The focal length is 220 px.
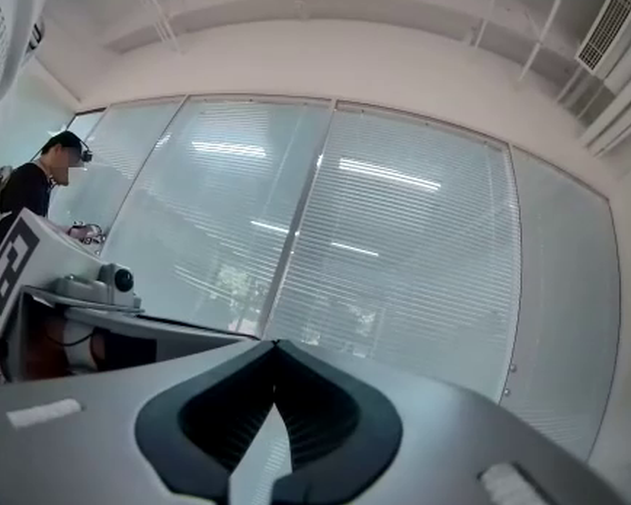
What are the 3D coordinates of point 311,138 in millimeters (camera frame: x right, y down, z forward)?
(-5, -589, 1058)

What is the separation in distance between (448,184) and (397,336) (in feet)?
2.381

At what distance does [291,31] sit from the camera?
1.230 meters

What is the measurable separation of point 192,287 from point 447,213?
125.9 centimetres

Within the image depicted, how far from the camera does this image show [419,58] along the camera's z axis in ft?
3.595

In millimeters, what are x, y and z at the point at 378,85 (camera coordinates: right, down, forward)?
(410, -966, 1087)

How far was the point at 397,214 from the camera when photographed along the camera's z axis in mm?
946

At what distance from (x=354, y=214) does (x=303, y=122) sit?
1.963 ft

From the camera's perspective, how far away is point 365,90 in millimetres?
1088

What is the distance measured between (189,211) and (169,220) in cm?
14.8

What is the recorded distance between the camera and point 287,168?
1.042 m

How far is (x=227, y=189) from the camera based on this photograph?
1052 millimetres

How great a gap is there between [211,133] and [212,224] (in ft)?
2.041

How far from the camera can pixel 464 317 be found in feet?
2.836

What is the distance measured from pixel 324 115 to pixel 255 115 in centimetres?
42.1

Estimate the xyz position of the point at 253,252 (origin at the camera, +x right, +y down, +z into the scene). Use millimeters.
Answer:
(-284, 2, 983)

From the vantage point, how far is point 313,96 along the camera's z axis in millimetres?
1102

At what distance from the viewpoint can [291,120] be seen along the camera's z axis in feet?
3.590
